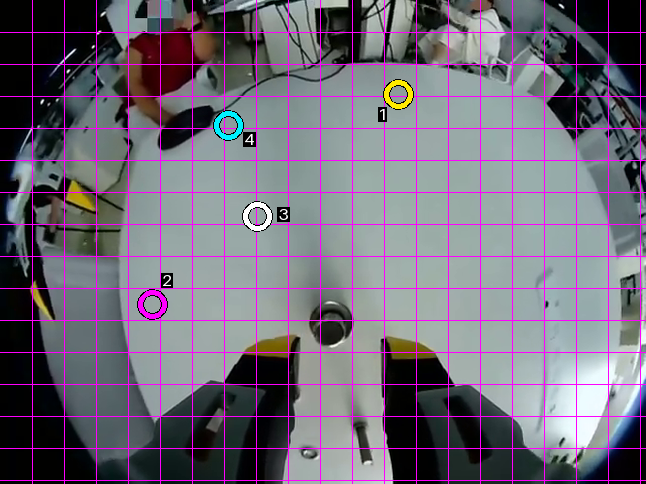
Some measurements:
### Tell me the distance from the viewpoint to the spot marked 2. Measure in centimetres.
19.3 centimetres.

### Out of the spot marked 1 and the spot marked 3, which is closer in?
The spot marked 3.

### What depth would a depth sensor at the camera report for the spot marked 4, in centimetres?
25.4 centimetres.

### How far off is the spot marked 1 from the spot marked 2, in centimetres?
45.9 centimetres.

